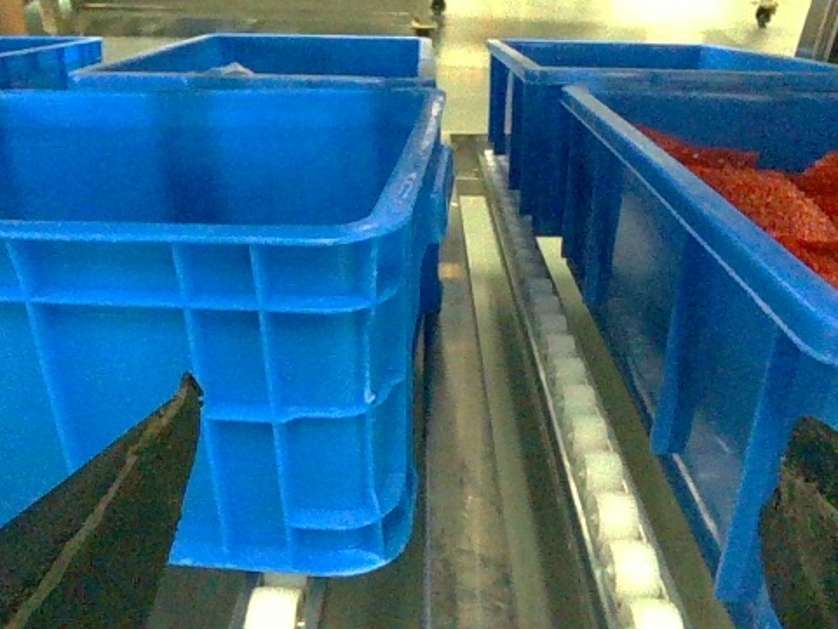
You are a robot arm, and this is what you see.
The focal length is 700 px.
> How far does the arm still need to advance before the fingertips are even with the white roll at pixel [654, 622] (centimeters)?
10.2
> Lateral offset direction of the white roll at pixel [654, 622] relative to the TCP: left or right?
right
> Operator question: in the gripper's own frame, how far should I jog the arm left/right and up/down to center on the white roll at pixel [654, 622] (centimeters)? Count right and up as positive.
(9.3, -20.5)
